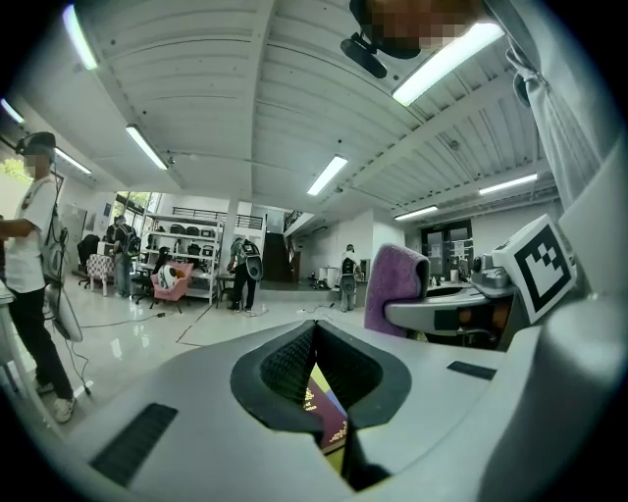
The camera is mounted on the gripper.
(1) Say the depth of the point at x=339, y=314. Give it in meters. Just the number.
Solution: 3.4
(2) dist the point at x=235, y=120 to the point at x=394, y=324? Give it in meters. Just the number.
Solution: 2.8
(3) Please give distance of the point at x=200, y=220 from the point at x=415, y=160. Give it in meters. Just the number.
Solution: 4.9
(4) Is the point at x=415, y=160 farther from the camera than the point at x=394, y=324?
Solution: yep
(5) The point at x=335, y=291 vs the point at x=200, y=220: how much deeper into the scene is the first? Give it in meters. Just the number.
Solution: 1.9
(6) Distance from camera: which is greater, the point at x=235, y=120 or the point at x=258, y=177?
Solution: point at x=258, y=177
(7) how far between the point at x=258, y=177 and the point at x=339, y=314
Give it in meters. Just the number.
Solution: 3.9
